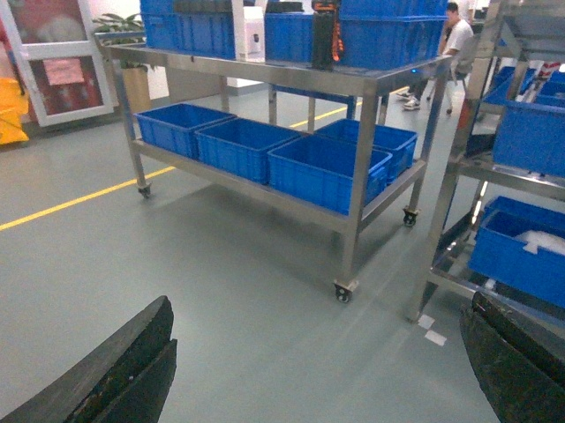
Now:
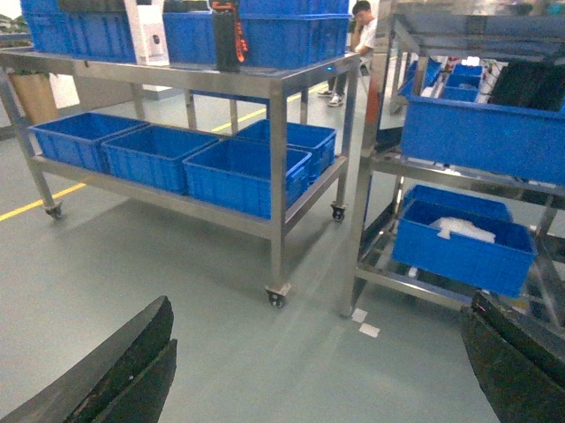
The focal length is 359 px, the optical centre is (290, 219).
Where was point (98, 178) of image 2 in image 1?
[188, 163]
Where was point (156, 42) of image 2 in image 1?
[256, 41]
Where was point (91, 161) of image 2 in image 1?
[183, 147]
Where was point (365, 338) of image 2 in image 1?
[431, 345]
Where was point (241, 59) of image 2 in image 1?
[336, 58]
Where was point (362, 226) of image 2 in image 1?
[441, 229]
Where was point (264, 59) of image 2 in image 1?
[357, 59]
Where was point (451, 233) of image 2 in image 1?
[539, 248]
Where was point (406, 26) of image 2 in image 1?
[513, 29]
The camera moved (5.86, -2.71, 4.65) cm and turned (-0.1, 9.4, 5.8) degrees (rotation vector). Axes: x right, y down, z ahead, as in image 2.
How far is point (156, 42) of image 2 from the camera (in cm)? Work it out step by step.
In image 1: (256, 41)
Lens distortion: small
Corrected for the turn = (256, 41) rotated by (0.1, -9.4, -5.8) degrees = (176, 42)
Parallax in x = 176 − 156 = 20 px
Pixels from centre = 176 − 290 = -114 px
Depth = (focal length × move right − pixels from centre × move ahead) / parallax = (359 × 5.86 − (-114) × 4.65) / 20 = (2103.74 − (-530.1)) / 20 = 2633.84 / 20 = 131.7 cm
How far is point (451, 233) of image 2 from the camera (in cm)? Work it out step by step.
In image 1: (539, 248)
Lens distortion: small
Corrected for the turn = (539, 248) rotated by (0.1, -9.4, -5.8) degrees = (462, 225)
Parallax in x = 462 − 451 = 11 px
Pixels from centre = 462 − 290 = 172 px
Depth = (focal length × move right − pixels from centre × move ahead) / parallax = (359 × 5.86 − 172 × 4.65) / 11 = (2103.74 − 799.8) / 11 = 1303.94 / 11 = 118.5 cm
